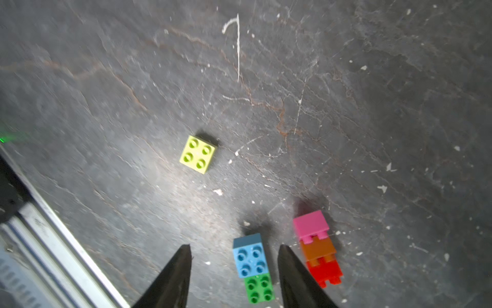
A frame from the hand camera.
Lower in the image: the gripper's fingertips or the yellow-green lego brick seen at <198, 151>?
In the image, the gripper's fingertips appear lower than the yellow-green lego brick seen at <198, 151>.

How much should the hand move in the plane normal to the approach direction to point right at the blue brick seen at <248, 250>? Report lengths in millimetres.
Move the gripper 11 millimetres right and 78 millimetres down.

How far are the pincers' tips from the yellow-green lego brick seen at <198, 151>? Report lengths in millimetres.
Estimated at 121 millimetres.

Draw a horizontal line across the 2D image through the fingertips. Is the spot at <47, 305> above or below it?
The spot at <47, 305> appears below the fingertips in the 2D image.

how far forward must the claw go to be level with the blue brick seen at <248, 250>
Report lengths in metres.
Roughly 0.058 metres.

